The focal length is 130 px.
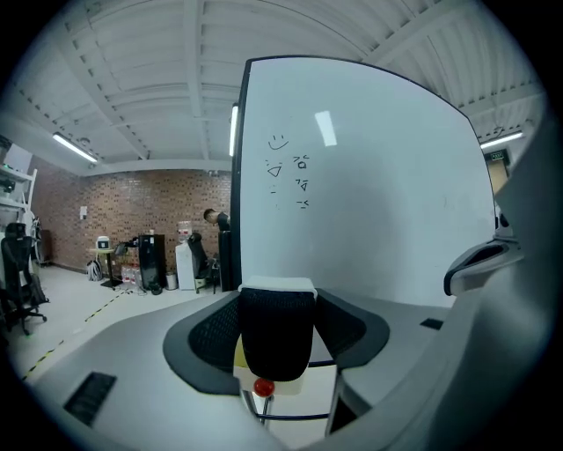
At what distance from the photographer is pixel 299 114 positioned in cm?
24.2

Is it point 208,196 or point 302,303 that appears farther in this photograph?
point 208,196

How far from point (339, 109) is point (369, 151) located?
0.407 feet

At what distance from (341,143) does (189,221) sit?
2914mm

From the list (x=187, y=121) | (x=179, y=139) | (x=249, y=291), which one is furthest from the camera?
(x=179, y=139)

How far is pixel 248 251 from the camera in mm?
236

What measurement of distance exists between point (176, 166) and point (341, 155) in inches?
133.89

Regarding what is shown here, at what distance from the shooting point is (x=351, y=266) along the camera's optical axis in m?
0.22

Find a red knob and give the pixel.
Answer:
(261, 387)

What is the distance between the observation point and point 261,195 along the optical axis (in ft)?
0.78

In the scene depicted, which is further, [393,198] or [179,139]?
[179,139]

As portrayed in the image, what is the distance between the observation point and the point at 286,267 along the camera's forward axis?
0.759 feet

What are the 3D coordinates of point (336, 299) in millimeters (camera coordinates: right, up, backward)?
(35, -47, -73)

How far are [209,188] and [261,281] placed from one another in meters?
3.08

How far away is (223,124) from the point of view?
5.806 feet

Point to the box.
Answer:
(239,353)

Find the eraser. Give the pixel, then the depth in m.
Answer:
(276,331), 0.081 m

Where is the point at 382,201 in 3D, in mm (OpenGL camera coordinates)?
(202, 45, -223)

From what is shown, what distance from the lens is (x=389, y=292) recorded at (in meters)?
0.21

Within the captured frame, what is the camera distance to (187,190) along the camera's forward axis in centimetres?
244.3
